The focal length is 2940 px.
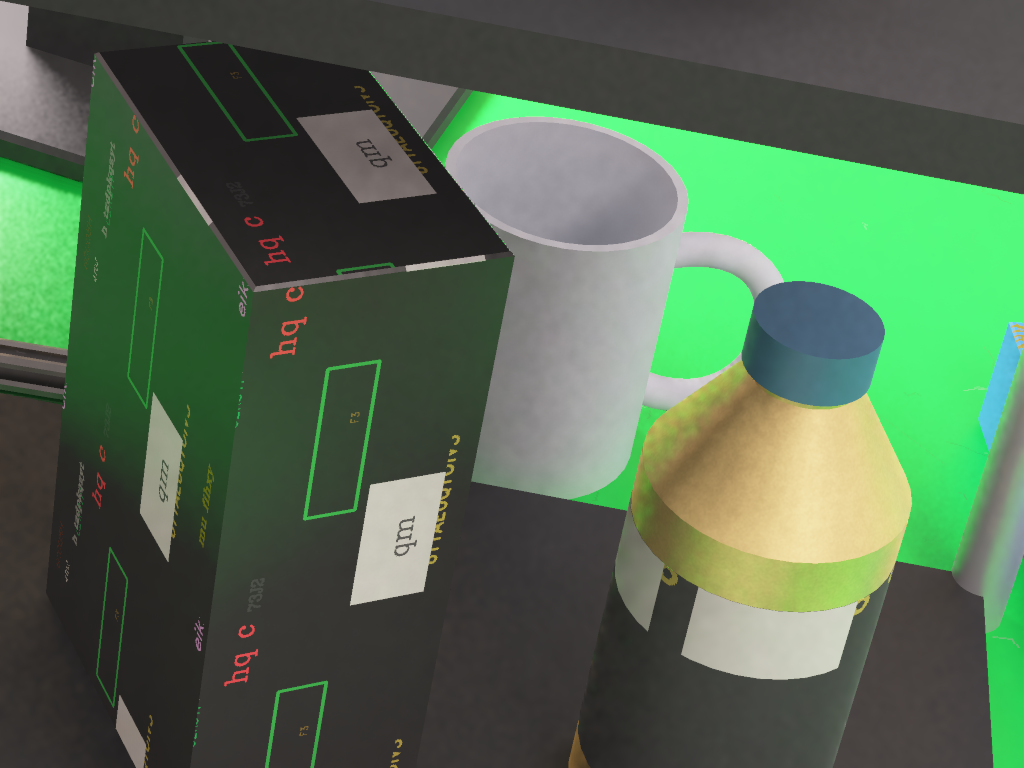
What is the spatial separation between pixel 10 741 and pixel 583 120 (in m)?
0.387

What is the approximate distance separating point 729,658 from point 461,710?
10.1 centimetres

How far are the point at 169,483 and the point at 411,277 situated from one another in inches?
3.34

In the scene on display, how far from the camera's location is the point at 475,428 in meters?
0.653

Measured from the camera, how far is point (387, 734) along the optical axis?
2.302 feet

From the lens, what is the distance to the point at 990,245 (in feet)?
3.286

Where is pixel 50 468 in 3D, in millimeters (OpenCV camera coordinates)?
(-126, 23, 802)

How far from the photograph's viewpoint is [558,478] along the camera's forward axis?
2.766 feet

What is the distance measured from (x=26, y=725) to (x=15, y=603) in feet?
0.149

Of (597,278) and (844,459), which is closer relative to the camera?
(844,459)

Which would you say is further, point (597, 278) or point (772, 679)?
point (597, 278)

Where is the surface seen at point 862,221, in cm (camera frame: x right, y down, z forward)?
(11.9, -5.5, 100.1)

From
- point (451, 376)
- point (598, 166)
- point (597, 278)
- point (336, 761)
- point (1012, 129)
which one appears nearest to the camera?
point (1012, 129)

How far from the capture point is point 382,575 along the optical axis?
0.668 m

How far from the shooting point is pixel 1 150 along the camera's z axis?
94.3 centimetres

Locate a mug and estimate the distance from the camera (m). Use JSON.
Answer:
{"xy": [581, 295], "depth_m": 0.805}

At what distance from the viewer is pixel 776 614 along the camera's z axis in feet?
2.182

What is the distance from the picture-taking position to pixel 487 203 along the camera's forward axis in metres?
0.857
